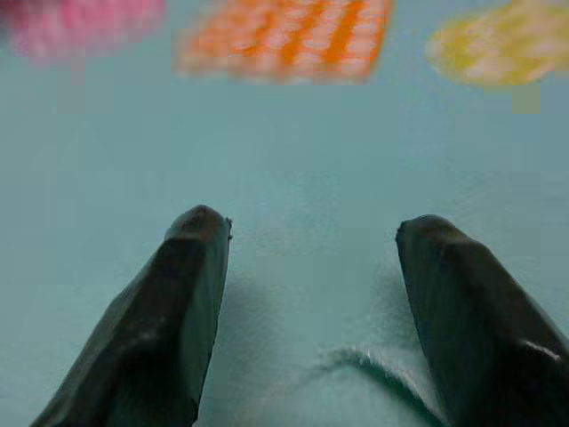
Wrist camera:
Prompt: What is the direct line distance between pixel (411, 374) and pixel (256, 173)?
(A) 6.8 inches
(B) 12.5 inches
(C) 2.0 inches
(D) 3.7 inches
Response: D

Prompt: What is the direct line distance between pixel (103, 276) and pixel (113, 325)?
(A) 4.8 inches
(B) 3.0 inches
(C) 1.9 inches
Response: B

Prompt: What is the direct line distance between pixel (220, 217) and pixel (264, 374)?
(A) 2.6 inches
(B) 3.7 inches
(C) 1.8 inches
Response: C

Prompt: Work out how far pixel (423, 67) is from the camera's viewpoint.
(A) 16.1 inches
(B) 7.6 inches
(C) 71.1 inches
(D) 33.8 inches
Response: B

Prompt: What's the camera's distance to pixel (411, 374)?
(A) 6.3 inches
(B) 3.8 inches
Response: B

Prompt: Pixel (256, 173) is how far from the camera?
(A) 6.1 inches
(B) 2.9 inches
Response: A

Prompt: From this vantage point, how far off is pixel (113, 325)?
(A) 2.4 inches
(B) 1.6 inches
(C) 1.1 inches
Response: A

